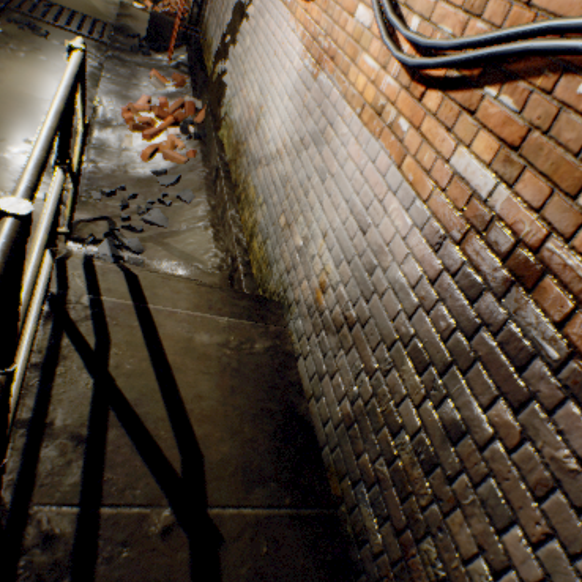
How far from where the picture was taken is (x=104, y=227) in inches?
190

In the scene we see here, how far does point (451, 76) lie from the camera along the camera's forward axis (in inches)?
80.4

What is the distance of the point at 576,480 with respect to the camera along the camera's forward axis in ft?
4.14

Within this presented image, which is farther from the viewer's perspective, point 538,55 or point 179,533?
point 179,533

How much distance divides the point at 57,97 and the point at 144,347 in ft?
4.45

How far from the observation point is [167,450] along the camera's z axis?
2225mm

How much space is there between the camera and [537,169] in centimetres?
155

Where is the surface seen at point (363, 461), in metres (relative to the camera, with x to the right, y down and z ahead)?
(0.32, 0.75, 2.18)

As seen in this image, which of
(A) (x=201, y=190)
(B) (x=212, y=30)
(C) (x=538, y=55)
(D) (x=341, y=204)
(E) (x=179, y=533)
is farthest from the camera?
(B) (x=212, y=30)

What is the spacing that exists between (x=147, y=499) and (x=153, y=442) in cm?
27

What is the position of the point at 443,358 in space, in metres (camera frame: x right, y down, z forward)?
(0.56, 0.25, 1.82)

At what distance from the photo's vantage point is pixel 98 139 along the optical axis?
6191 millimetres

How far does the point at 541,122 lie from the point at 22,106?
6.55 metres

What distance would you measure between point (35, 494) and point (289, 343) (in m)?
1.64

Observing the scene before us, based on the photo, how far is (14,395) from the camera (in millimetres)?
1851

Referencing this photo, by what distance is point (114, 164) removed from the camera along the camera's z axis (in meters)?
5.83

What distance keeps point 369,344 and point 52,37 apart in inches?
352

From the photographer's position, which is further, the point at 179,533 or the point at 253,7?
the point at 253,7

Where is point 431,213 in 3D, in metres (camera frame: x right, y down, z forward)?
(0.57, -0.31, 2.04)

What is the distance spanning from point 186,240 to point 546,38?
145 inches

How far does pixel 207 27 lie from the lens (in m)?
8.92

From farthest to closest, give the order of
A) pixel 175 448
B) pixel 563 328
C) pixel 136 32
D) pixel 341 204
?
pixel 136 32 → pixel 341 204 → pixel 175 448 → pixel 563 328

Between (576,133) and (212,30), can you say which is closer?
(576,133)
